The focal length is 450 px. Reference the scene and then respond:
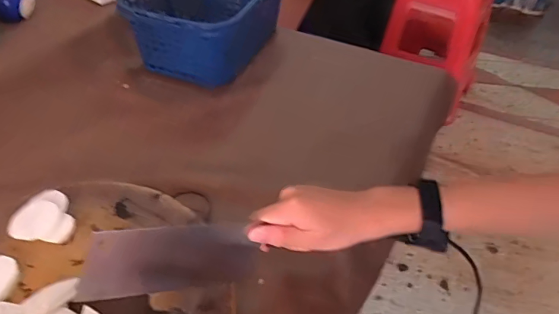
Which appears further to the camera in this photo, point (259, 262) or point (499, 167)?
point (499, 167)

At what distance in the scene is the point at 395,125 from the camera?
913 millimetres

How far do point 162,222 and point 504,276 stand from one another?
3.919 feet

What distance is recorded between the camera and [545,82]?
2202 mm

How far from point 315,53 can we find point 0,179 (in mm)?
593

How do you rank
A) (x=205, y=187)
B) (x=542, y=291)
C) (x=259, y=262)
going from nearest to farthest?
(x=259, y=262), (x=205, y=187), (x=542, y=291)

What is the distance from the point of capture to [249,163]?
953mm

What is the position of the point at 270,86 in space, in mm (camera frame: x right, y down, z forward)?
(-19, -142, 887)

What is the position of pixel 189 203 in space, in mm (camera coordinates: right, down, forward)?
(-118, 61, 578)

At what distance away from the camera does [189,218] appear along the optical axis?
540 millimetres

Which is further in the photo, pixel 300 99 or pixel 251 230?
pixel 300 99

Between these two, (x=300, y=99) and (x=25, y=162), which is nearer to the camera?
(x=25, y=162)

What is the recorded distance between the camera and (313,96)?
901mm

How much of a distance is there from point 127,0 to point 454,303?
3.769 ft

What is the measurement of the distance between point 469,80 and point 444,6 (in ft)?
1.872

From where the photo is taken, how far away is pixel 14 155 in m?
0.623

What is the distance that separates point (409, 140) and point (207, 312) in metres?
0.609

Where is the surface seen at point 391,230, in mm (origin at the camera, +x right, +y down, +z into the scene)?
(115, 76, 472)

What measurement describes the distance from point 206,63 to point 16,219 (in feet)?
1.285

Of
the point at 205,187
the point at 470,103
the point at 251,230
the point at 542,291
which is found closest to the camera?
the point at 251,230

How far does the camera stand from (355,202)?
475 millimetres

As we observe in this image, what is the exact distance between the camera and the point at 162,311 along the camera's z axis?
0.451 m

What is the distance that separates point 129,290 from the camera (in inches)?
16.31
